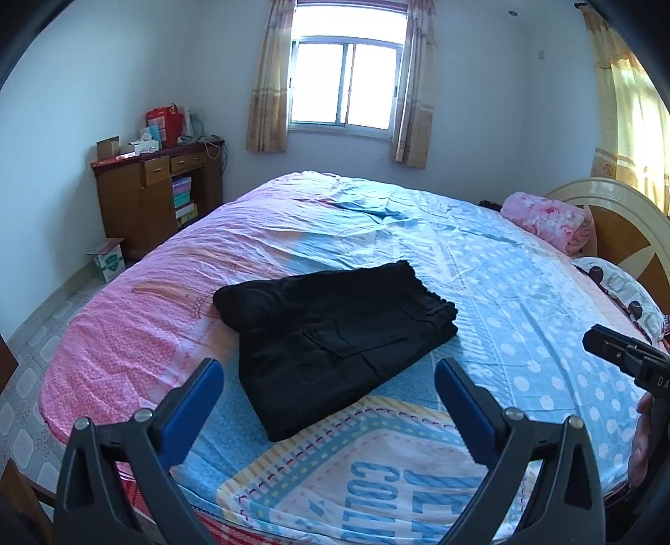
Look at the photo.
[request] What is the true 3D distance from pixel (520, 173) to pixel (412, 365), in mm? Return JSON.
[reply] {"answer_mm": 2502}
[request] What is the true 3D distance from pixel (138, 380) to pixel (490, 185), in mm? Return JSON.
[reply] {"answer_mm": 2733}
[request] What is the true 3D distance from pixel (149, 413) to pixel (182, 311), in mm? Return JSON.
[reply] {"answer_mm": 297}
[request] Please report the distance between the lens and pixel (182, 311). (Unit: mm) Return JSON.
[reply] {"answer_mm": 321}
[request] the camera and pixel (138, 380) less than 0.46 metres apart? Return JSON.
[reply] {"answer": true}
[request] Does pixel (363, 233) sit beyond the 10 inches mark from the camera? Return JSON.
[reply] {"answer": true}
